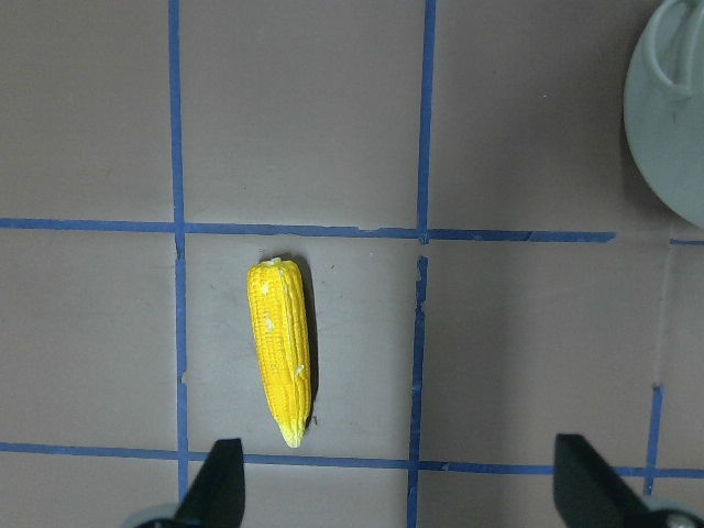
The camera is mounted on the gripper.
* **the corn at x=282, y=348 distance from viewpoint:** 45.0 cm
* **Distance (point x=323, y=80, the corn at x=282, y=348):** 24.4 cm
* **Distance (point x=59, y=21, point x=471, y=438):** 55.1 cm
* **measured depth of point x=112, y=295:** 49.5 cm
